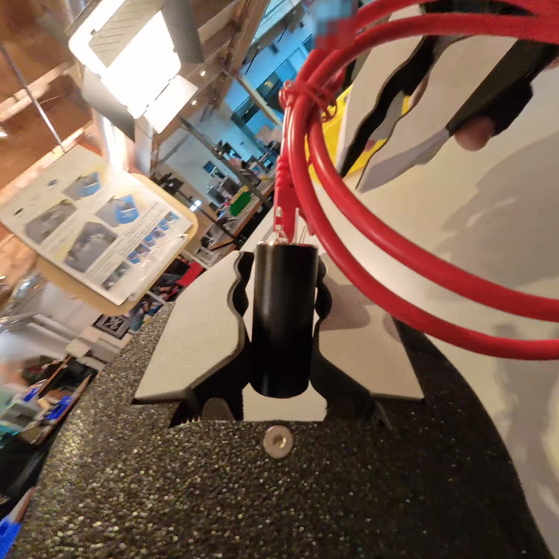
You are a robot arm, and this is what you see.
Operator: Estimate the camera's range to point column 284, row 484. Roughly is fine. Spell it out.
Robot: Four centimetres.
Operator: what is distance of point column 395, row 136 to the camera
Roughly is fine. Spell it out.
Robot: Fourteen centimetres.
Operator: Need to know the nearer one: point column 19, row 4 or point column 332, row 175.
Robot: Point column 332, row 175.
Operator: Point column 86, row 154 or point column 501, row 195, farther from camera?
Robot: Point column 86, row 154.
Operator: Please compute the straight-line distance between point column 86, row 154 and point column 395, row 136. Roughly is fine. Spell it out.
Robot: Eighty-five centimetres.
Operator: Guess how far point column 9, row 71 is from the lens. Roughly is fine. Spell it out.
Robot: Two hundred forty-four centimetres.
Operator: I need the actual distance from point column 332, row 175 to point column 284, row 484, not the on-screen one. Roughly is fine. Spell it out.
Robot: Eight centimetres.
